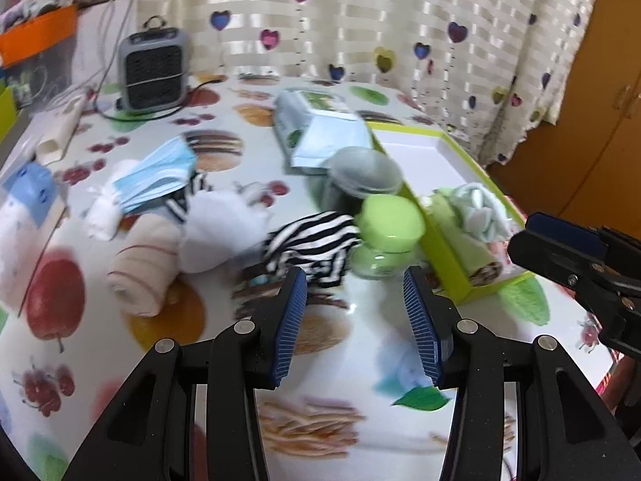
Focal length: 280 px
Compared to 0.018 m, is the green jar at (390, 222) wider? yep
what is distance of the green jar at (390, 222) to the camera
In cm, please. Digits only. 20.7
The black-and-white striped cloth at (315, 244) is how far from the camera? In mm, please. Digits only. 202
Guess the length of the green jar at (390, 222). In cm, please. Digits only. 6.8
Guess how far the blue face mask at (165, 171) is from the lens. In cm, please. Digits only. 18.2
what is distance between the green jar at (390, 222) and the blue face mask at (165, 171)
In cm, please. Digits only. 18.3
